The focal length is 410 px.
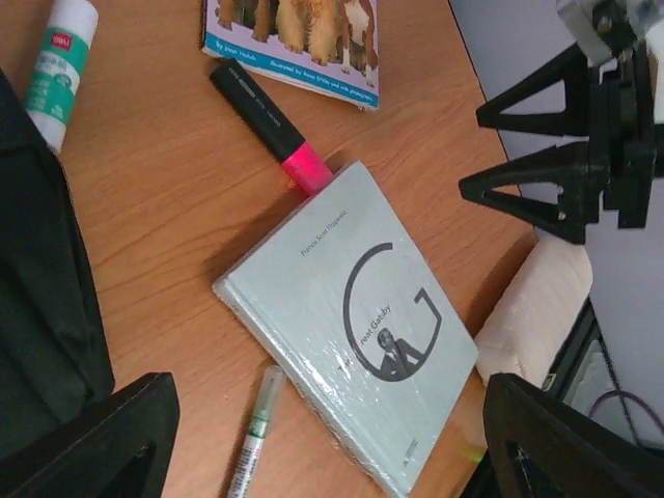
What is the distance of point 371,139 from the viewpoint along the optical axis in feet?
1.164

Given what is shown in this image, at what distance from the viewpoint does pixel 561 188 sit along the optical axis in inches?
8.99

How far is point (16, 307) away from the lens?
0.154 metres

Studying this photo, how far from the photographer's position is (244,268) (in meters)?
0.243

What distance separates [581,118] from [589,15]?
10.7 cm

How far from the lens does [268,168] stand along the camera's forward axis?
285 millimetres

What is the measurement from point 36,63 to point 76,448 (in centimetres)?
21.3

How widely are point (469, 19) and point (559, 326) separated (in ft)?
1.309

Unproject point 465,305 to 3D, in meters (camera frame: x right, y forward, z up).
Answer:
(0.138, 0.409, -0.055)

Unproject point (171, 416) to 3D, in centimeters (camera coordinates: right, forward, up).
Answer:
(-3.7, 9.4, -3.9)

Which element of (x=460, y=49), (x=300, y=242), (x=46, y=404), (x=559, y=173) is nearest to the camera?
(x=46, y=404)

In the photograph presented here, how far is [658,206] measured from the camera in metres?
0.484

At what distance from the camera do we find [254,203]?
27.5 cm

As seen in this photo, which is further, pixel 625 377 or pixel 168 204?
pixel 625 377

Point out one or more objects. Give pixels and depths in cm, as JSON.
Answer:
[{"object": "pale Great Gatsby book", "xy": [348, 323], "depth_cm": 28.6}]

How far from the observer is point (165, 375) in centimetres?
9.2

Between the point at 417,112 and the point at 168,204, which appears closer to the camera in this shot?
the point at 168,204

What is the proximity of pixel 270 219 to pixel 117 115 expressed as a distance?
4.33 inches
